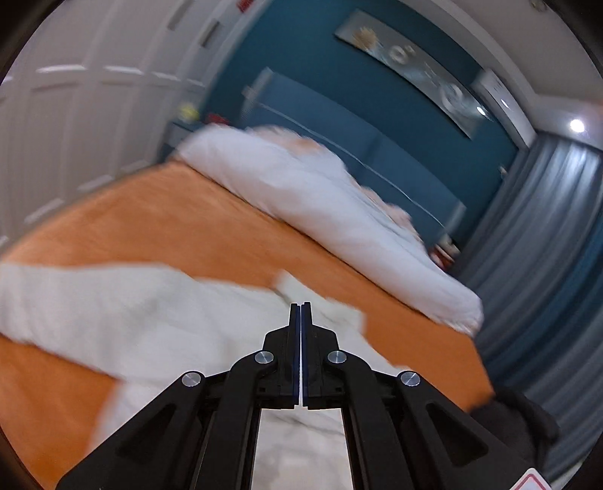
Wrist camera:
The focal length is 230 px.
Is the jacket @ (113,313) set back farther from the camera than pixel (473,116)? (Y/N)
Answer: N
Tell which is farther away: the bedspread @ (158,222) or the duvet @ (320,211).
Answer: the duvet
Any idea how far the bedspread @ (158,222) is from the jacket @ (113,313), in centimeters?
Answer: 30.0 cm
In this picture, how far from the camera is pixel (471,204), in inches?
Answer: 69.0 in
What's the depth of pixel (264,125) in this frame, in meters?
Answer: 1.526 m
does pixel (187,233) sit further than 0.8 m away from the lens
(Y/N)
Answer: N
